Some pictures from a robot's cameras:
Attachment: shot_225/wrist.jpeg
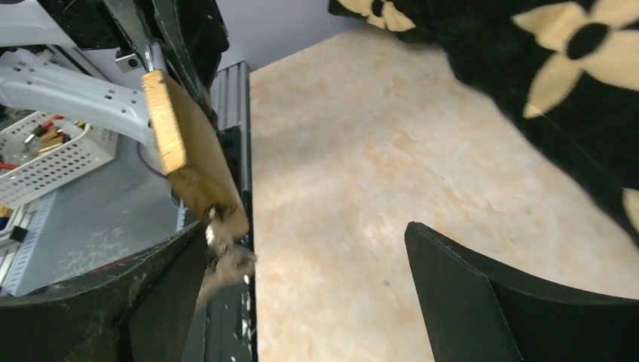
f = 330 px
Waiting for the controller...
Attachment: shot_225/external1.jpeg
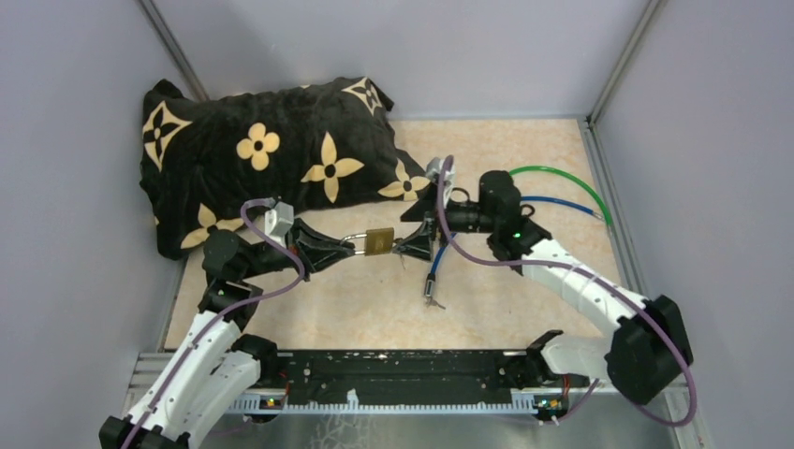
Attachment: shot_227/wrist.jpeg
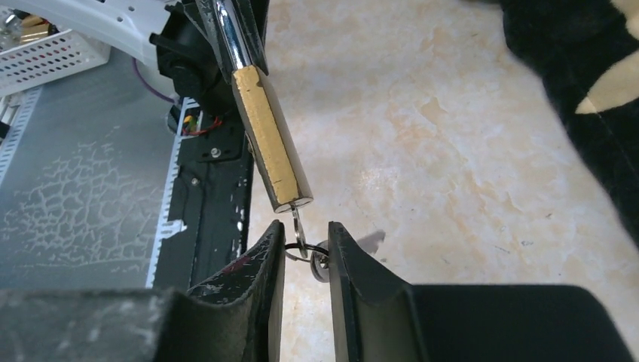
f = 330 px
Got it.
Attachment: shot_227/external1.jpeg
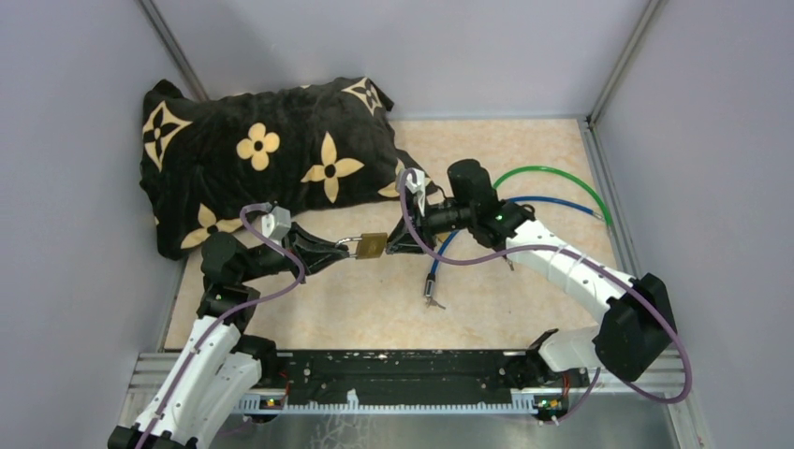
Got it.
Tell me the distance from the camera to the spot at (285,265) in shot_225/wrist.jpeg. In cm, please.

42.5 cm, roughly.

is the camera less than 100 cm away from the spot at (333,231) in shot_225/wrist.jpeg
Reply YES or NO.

YES

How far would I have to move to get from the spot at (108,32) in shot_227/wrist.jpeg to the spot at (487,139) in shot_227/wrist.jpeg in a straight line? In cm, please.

Looks like 45.8 cm.

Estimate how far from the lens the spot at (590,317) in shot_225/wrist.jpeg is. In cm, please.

Roughly 5.2 cm from the viewpoint.

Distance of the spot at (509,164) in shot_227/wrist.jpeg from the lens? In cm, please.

Around 36.5 cm.

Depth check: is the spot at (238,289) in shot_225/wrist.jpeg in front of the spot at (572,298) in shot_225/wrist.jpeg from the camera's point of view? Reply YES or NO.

NO

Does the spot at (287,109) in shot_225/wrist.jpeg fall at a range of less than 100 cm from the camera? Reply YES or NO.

YES

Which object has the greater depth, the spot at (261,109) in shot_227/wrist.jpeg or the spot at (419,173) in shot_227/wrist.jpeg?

Looks like the spot at (419,173) in shot_227/wrist.jpeg.

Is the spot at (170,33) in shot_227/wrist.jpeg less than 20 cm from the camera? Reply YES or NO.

NO

